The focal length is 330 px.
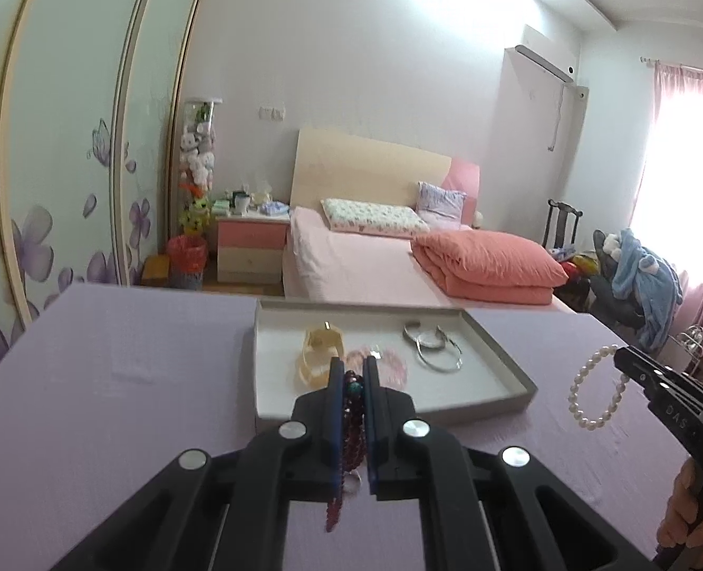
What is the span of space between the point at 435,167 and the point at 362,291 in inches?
59.84

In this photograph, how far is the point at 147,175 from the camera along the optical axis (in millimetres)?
1511

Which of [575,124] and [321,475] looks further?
[575,124]

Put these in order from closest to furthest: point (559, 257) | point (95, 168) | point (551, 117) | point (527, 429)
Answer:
point (527, 429), point (95, 168), point (559, 257), point (551, 117)

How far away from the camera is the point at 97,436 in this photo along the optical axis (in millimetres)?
206

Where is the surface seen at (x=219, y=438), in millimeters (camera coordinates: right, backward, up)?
(-121, -254, -139)

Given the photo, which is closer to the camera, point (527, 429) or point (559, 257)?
point (527, 429)

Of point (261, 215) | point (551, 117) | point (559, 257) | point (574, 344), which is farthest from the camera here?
point (551, 117)

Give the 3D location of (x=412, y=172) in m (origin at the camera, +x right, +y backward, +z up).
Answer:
(0.455, -2.292, 0.842)

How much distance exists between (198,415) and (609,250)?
2.423 meters

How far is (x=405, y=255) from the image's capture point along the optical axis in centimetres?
172.8

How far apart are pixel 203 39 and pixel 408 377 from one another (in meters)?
2.402

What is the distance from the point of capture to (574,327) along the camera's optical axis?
1.995ft

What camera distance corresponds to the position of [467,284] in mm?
1357

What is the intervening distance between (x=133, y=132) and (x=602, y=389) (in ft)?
6.308

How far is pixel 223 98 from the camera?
1.804 metres

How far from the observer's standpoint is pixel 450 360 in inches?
16.85

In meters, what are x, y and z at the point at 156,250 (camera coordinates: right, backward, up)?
(-1.277, -1.847, 0.234)

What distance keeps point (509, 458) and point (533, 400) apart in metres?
0.391

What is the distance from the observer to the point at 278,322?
1.418 feet

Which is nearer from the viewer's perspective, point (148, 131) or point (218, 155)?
point (148, 131)

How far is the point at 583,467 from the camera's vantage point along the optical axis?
0.851 feet

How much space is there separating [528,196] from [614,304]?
1500 millimetres
